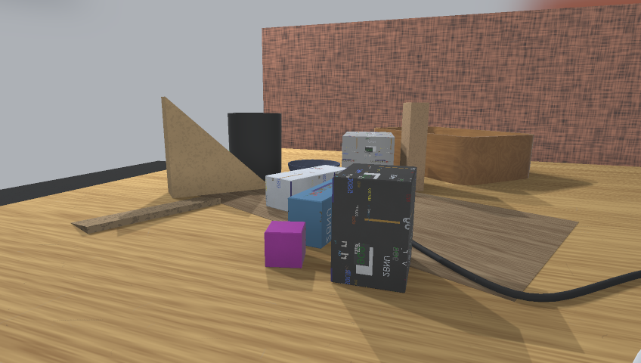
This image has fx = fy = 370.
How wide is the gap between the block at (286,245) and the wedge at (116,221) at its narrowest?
163 millimeters.
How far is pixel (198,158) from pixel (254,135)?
113 millimeters.
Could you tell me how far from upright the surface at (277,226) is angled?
90 degrees.
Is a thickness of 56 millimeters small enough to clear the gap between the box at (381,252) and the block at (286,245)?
No.
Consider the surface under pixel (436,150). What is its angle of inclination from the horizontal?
90 degrees.
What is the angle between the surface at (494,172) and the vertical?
0 degrees.
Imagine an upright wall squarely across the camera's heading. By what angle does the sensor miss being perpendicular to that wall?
78 degrees.
